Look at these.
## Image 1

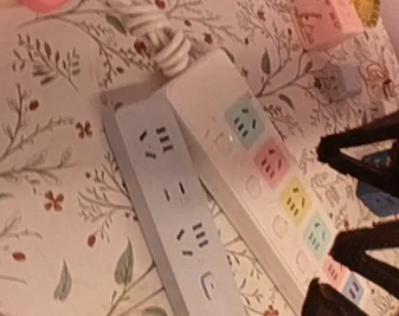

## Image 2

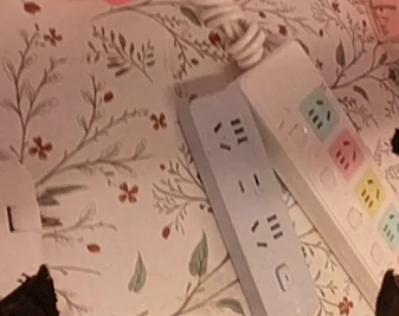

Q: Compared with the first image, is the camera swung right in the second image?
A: no
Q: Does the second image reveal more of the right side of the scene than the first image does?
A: no
